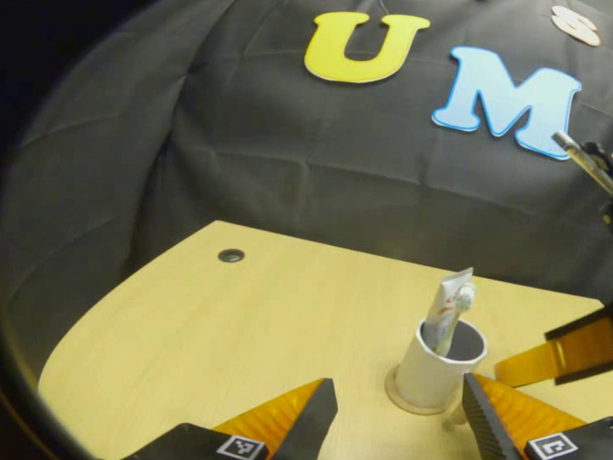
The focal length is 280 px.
Find the white cup and give the pixel.
Answer: (439, 371)
Which one is less deep in the scene, the surface at (180, 282) or the surface at (437, 416)?
Answer: The surface at (437, 416)
Could you figure out which of the surface at (598, 414) and the surface at (530, 241) is farther away?
Answer: The surface at (530, 241)
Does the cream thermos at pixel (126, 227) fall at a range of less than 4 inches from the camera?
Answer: Cream thermos not visible
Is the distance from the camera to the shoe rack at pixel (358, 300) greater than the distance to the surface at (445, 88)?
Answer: Shoe rack not visible
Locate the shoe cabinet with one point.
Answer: Shoe cabinet not visible
